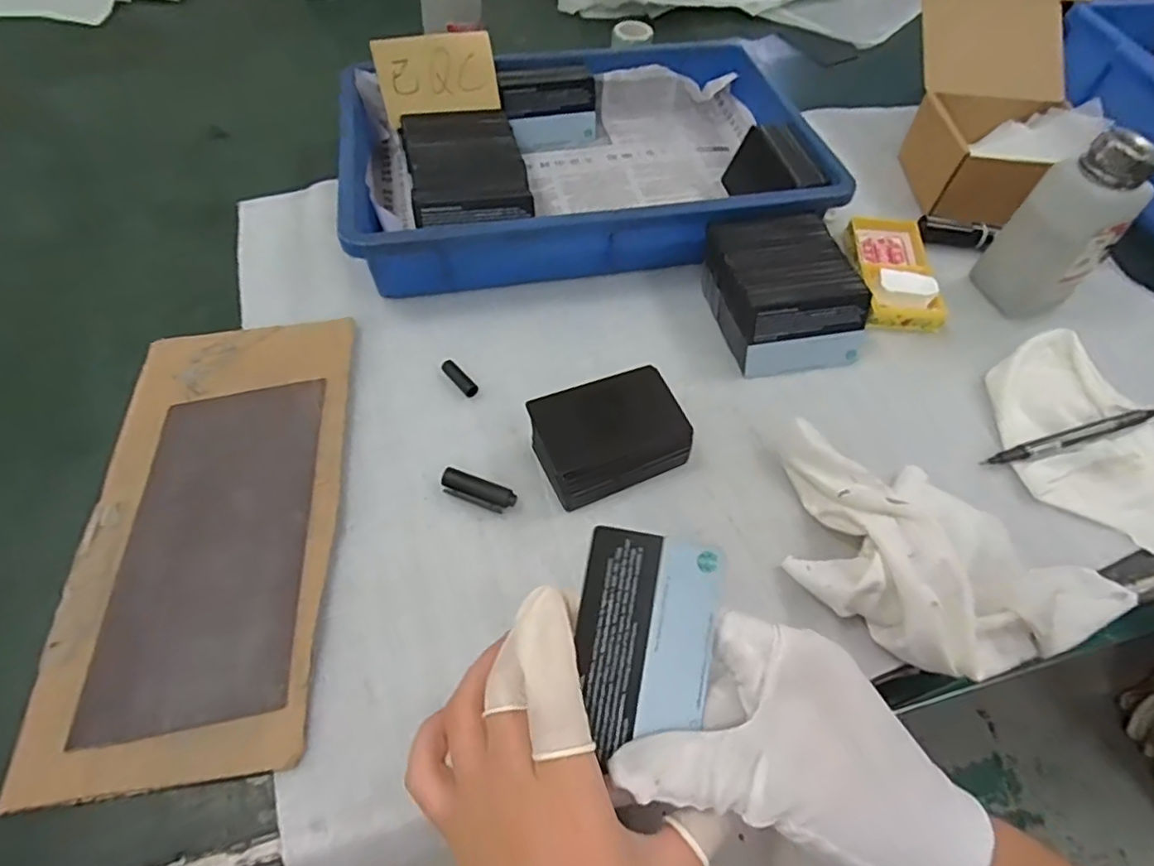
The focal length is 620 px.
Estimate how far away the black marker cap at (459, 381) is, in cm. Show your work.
Opposite edges: (443, 361), (475, 395)
True size: about 3.1 cm
Size in pixels = sqrt((475 - 443)^2 + (395 - 361)^2) = 47 px
Depth = focal length * true size / size in pixels = 620 * 3.1 / 47 = 40.9 cm
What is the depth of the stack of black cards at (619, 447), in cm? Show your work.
Opposite edges: (538, 461), (678, 402)
True size: about 9.1 cm
Size in pixels = sqrt((678 - 538)^2 + (461 - 402)^2) = 152 px
Depth = focal length * true size / size in pixels = 620 * 9.1 / 152 = 37.1 cm
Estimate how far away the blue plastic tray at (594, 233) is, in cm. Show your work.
Opposite edges: (337, 223), (854, 179)
True size: about 43.0 cm
Size in pixels = sqrt((854 - 337)^2 + (223 - 179)^2) = 519 px
Depth = focal length * true size / size in pixels = 620 * 43.0 / 519 = 51.4 cm
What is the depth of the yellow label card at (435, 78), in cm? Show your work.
Opposite edges: (378, 84), (494, 63)
True size: about 9.6 cm
Size in pixels = sqrt((494 - 378)^2 + (84 - 63)^2) = 118 px
Depth = focal length * true size / size in pixels = 620 * 9.6 / 118 = 50.4 cm
